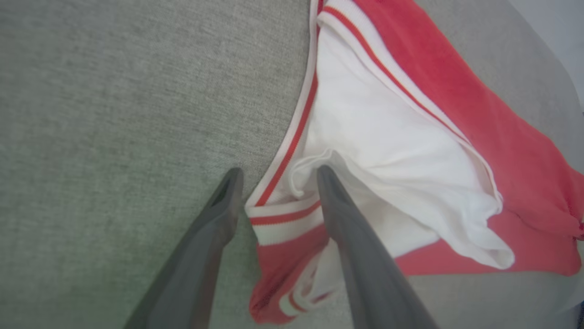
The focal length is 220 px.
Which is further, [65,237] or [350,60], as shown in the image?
[350,60]

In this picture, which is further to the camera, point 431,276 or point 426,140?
point 431,276

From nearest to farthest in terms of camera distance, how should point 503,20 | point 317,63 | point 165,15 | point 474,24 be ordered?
1. point 165,15
2. point 317,63
3. point 474,24
4. point 503,20

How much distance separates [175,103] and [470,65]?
0.804ft

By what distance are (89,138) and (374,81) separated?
14.9cm

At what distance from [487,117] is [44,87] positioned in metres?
0.292

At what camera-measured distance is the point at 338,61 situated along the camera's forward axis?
0.132 meters

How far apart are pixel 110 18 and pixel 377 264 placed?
5.47 inches

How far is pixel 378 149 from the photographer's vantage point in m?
0.130

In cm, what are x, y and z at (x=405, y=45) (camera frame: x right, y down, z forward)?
(8.0, -7.9, 15.5)

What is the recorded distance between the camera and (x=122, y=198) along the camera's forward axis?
0.088 meters

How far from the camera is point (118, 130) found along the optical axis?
0.293 ft

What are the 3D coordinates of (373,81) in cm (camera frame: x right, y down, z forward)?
(5.2, -4.8, 14.1)

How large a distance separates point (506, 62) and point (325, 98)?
25.3cm

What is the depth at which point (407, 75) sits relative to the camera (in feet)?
0.509

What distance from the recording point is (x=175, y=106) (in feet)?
0.322

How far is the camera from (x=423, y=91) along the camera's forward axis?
16.3cm

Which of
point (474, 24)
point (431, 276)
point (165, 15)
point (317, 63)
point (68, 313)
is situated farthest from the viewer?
point (474, 24)

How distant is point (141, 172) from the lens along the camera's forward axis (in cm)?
9.1

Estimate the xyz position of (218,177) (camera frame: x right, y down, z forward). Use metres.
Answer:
(-0.033, 0.010, 0.103)

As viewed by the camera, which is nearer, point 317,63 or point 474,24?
point 317,63

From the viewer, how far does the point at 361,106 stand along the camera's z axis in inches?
5.19
